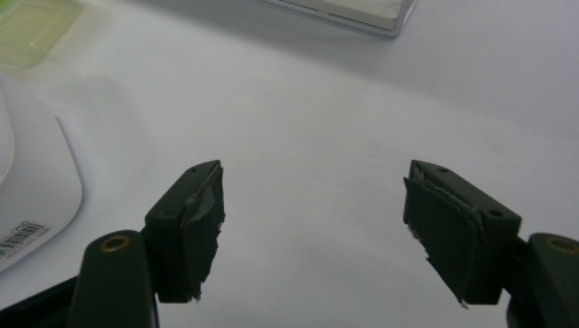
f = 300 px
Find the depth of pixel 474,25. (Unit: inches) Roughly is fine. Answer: Depth: 8 in.
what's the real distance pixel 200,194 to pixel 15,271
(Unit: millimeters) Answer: Looks like 172 mm.
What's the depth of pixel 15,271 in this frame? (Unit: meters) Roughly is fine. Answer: Roughly 0.17 m from the viewpoint.
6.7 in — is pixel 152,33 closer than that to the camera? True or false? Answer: False.
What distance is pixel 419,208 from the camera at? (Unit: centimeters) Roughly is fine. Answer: Its depth is about 9 cm.
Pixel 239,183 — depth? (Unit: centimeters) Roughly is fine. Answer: I'd estimate 18 cm.
